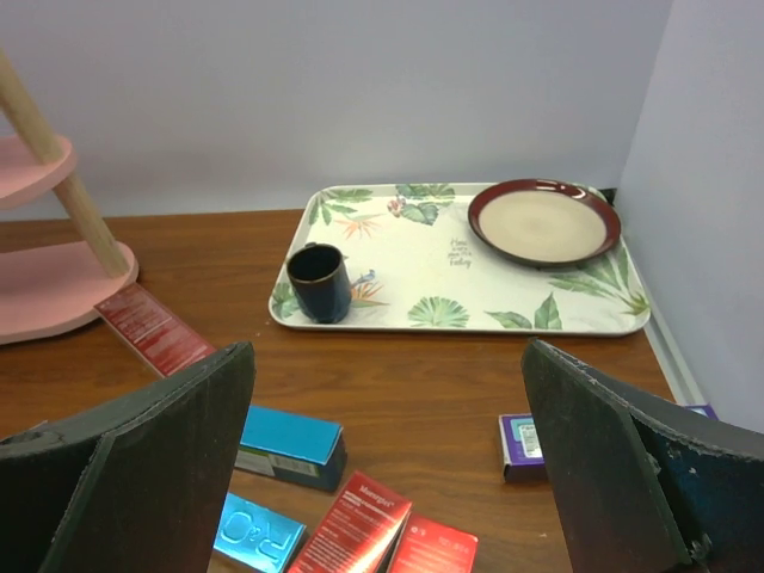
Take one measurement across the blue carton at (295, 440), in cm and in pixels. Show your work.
True size ≈ 5.9 cm
Endpoints: (286, 480), (301, 416)
Size in the image = √((301 − 286)² + (480 − 416)²) = 66 px
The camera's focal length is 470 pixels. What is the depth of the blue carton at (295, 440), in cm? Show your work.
Depth = focal length × true size ÷ size in the image = 470 × 5.9 ÷ 66 = 42.0 cm
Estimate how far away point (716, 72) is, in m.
0.467
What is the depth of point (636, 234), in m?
0.657
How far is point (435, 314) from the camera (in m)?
0.558
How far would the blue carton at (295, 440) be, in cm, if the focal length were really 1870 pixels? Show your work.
Depth = focal length × true size ÷ size in the image = 1870 × 5.9 ÷ 66 = 167.2 cm
